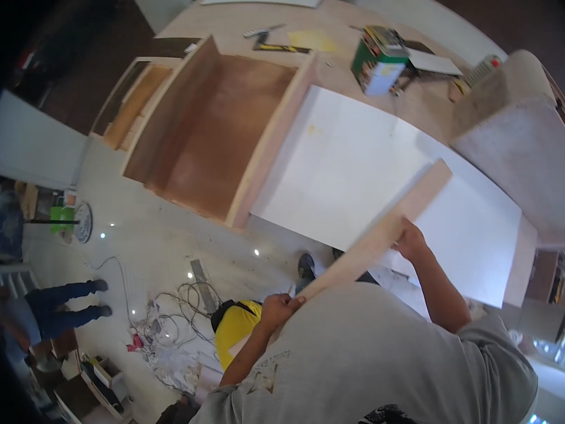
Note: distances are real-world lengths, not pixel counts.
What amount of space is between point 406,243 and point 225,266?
45.41 inches

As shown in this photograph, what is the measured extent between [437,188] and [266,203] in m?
0.540

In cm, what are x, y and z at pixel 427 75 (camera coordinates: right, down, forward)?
(58.7, -59.3, 62.6)

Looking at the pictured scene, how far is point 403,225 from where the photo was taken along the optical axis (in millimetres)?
545

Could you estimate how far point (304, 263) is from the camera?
52.50 inches

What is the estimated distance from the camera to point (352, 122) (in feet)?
2.105

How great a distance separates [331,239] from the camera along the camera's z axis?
60.2cm

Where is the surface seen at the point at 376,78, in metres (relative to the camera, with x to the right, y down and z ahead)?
(0.291, -0.441, 0.560)

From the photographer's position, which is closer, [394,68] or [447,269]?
[394,68]

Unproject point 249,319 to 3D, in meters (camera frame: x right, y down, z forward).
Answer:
(-0.170, 0.507, 0.941)

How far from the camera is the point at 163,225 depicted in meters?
1.414

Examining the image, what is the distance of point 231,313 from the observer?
3.352 feet

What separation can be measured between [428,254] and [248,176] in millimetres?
485

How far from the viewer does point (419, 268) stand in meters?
0.451

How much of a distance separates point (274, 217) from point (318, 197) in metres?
0.141

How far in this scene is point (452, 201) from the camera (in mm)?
546

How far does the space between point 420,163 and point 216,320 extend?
123.0 cm

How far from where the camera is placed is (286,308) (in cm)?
52.0

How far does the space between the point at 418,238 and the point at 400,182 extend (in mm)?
207
